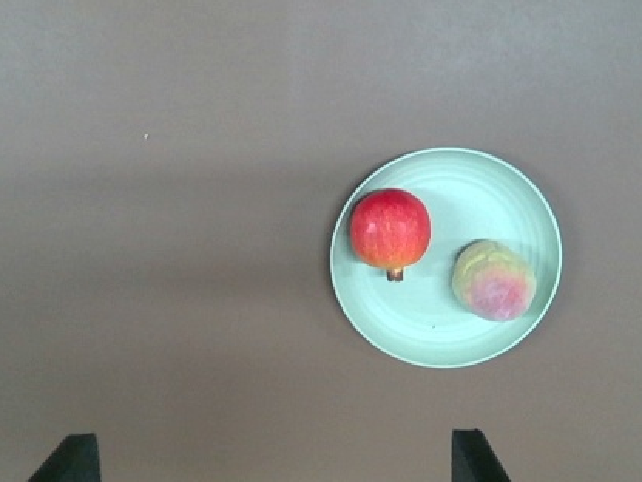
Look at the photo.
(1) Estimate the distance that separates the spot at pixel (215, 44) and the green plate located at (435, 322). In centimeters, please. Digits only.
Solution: 36.4
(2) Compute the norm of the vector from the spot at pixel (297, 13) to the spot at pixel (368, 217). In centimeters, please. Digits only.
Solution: 21.2
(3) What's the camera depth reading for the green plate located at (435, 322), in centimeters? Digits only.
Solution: 63.1
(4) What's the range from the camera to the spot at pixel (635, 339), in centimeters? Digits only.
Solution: 61.9
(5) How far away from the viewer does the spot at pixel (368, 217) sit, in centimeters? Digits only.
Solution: 55.8
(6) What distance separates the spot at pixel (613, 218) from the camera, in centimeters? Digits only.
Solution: 59.2
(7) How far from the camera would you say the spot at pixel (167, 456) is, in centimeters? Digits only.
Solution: 71.1
